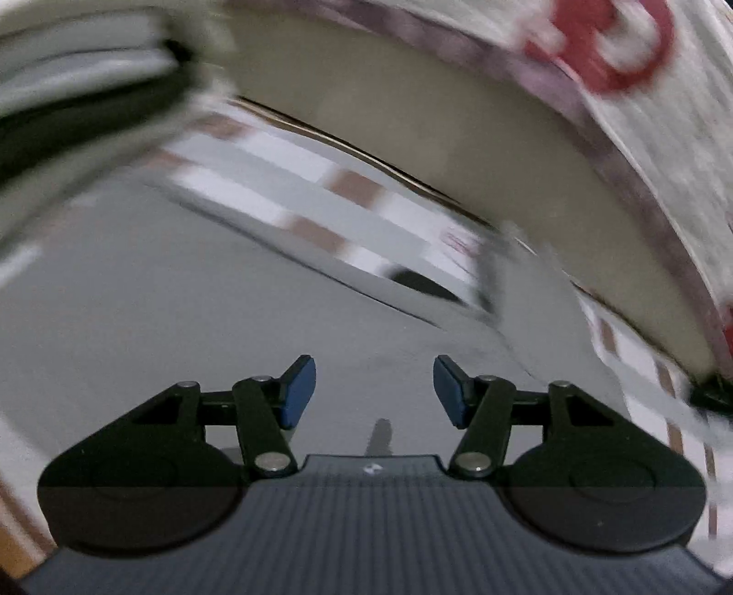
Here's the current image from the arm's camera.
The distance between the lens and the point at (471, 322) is 32.6cm.
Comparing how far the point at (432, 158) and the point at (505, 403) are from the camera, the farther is the point at (432, 158).
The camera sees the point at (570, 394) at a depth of 8.6cm.
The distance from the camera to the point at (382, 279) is 32.4cm.
